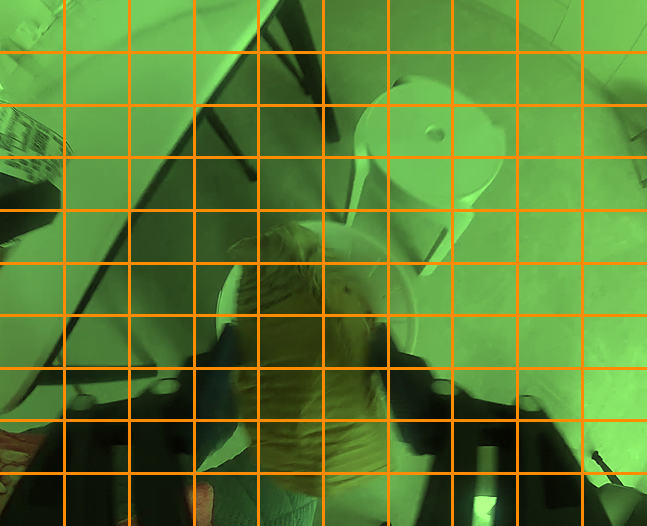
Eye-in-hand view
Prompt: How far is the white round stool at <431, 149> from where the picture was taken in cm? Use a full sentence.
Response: The white round stool at <431, 149> appears at a camera distance of 48.9 centimetres.

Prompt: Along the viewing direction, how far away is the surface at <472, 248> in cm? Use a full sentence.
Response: The estimated depth of the surface at <472, 248> from the camera is 86.7 centimetres.

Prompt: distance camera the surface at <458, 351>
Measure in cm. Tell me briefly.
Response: The surface at <458, 351> is at a depth of 81.6 centimetres.

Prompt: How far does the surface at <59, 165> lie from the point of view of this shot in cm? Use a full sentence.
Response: The camera is separated from the surface at <59, 165> by 10.5 centimetres.

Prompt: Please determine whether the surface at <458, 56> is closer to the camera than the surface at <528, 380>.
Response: No.

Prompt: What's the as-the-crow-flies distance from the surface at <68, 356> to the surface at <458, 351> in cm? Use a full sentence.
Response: Going straight from the surface at <68, 356> to the surface at <458, 351> covers 162.7 centimetres.

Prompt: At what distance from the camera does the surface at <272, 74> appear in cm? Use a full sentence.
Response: From the viewpoint of this photo, the surface at <272, 74> is 109.6 centimetres away.

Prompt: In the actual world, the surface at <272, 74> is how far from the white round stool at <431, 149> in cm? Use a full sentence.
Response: As the crow flies, the surface at <272, 74> to the white round stool at <431, 149> is 95.2 centimetres.

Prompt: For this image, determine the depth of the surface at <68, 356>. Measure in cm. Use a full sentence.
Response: In this image, the depth of the surface at <68, 356> is roughly 98.0 centimetres.

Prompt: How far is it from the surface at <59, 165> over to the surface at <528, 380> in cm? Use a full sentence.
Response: The surface at <59, 165> and the surface at <528, 380> are 114.2 centimetres apart.

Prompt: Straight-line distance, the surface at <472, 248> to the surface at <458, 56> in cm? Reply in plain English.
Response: Straight-line distance, the surface at <472, 248> to the surface at <458, 56>: 90.8 centimetres.

